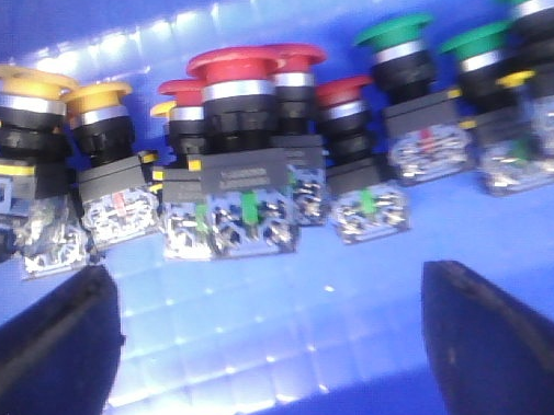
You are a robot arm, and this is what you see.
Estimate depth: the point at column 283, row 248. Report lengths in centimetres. 19.8 centimetres.
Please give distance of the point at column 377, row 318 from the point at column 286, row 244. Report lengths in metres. 0.099 metres.
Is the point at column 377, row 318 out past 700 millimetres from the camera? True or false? False.
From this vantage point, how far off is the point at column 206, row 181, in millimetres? 196 millimetres.
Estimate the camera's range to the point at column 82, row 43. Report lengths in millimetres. 275 millimetres.
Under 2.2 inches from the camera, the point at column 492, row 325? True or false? False.
